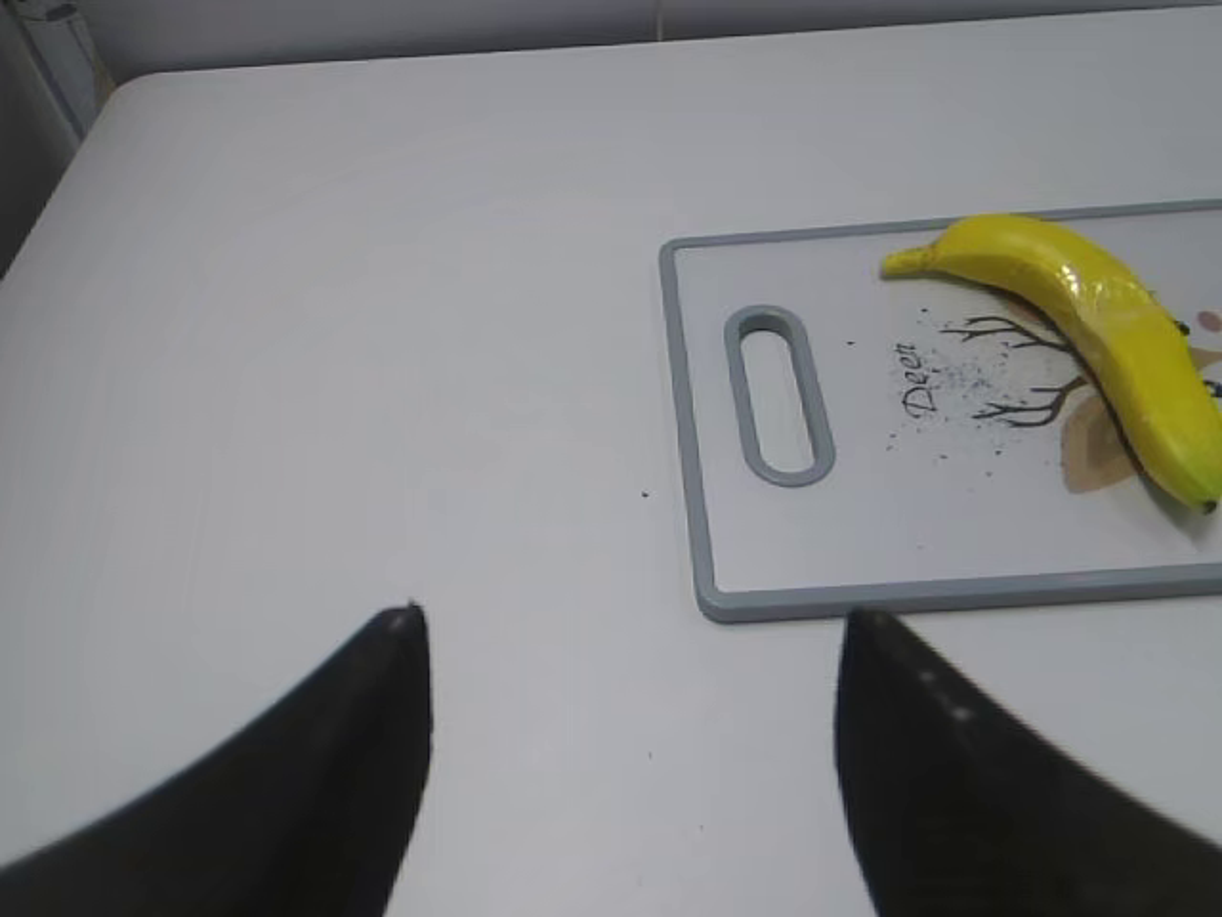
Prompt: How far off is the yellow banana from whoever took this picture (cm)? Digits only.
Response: 40.2

